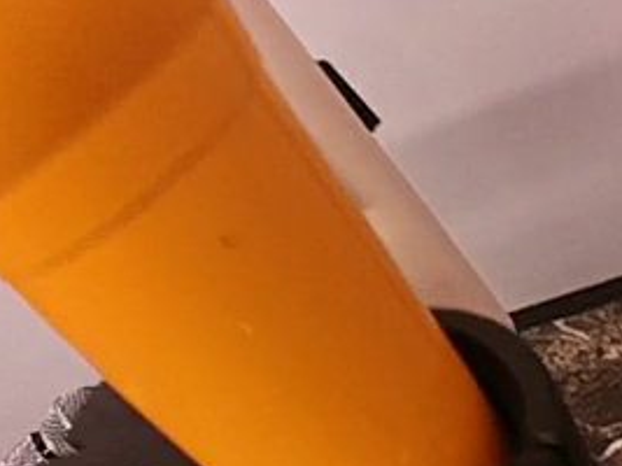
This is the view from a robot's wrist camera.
Operator: Is pixel (47,262) more remote from the camera than pixel (455,196)? Reply YES or NO.
Robot: NO
Operator: From where the camera stands, is pixel (369,280) or pixel (36,357) closer?
Robot: pixel (369,280)
Operator: What's the distance from my viewpoint to pixel (604,236)? (in meters) Number only.
Robot: 0.418
